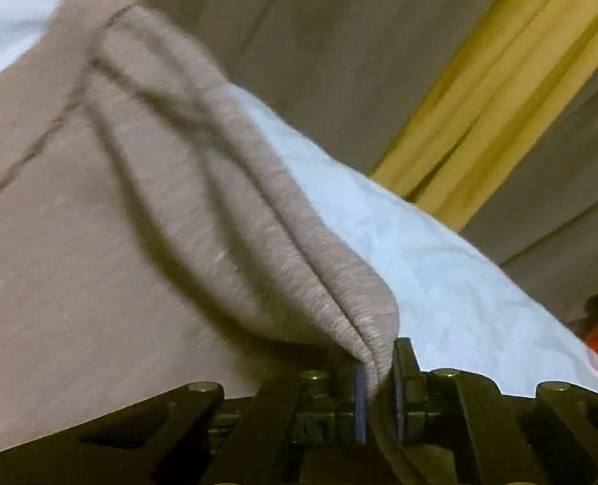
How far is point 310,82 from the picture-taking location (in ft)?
3.42

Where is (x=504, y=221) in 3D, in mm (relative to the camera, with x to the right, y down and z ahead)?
(459, -47, 1047)

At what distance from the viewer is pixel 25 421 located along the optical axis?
18.1 centimetres

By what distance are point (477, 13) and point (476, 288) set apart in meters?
0.65

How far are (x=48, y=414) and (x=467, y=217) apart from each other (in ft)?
3.07

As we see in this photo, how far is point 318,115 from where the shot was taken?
107.3cm

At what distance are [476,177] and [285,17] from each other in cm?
53.4

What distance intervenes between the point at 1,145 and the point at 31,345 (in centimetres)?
12.3

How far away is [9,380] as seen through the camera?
0.611 feet

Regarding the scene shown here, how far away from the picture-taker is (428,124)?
94.3 centimetres

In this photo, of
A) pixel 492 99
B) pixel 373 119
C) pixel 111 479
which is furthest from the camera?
pixel 373 119

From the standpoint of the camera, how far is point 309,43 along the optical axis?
1.00 meters

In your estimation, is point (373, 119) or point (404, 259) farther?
point (373, 119)

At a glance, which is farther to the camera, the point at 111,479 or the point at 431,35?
the point at 431,35

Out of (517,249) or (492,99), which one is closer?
(492,99)

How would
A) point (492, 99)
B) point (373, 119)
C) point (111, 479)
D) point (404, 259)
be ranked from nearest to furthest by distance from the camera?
point (111, 479) < point (404, 259) < point (492, 99) < point (373, 119)

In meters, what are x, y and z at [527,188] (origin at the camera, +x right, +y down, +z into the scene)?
(0.488, -0.115, 0.984)

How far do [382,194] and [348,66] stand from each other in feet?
2.13

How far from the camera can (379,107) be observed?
0.99 metres

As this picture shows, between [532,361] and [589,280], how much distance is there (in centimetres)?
80.1

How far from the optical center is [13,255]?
0.705 feet

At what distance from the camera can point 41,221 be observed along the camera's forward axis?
0.750 feet

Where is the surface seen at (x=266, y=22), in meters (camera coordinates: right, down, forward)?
(-0.084, -0.484, 1.024)
